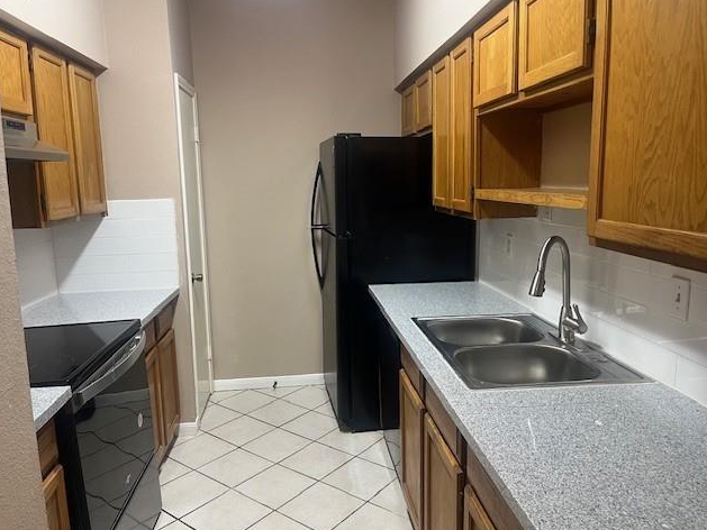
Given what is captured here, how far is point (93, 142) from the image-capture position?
2.83 metres

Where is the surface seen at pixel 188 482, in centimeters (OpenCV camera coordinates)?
(-83, 109, 272)

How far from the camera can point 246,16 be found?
3.53 metres

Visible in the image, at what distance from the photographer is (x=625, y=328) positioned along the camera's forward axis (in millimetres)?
1671

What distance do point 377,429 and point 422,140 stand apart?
168cm

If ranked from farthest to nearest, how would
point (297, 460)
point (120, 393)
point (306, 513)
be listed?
point (297, 460) → point (306, 513) → point (120, 393)

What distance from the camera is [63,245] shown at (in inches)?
118

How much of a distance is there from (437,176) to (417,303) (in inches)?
25.8

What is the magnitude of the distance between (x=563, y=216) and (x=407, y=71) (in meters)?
1.64

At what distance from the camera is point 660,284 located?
1.50 m

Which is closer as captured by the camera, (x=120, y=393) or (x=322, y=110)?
(x=120, y=393)

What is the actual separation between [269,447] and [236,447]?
19 cm

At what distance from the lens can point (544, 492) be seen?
1031 mm

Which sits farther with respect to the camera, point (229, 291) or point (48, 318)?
point (229, 291)

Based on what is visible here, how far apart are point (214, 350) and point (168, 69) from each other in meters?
1.91

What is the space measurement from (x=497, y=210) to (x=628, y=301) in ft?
2.44

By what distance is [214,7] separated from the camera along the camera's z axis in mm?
3485

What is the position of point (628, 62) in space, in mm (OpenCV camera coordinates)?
(579, -426, 1134)

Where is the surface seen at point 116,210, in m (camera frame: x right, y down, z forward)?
(-1.32, -0.30, 3.01)

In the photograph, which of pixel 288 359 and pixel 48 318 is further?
pixel 288 359

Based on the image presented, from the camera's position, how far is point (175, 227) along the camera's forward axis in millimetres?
3044

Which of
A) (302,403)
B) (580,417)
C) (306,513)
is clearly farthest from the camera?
(302,403)

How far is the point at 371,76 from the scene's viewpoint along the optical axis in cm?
369
